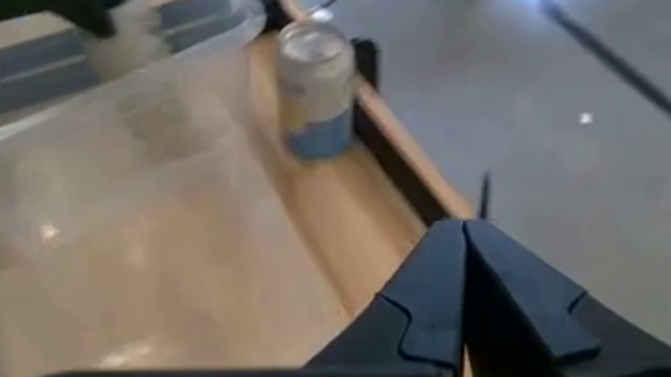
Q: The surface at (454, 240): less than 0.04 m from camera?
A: No
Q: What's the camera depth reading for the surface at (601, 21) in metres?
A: 2.03 m
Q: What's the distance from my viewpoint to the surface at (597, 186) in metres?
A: 1.59 m
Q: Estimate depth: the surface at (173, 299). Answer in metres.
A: 0.49 m
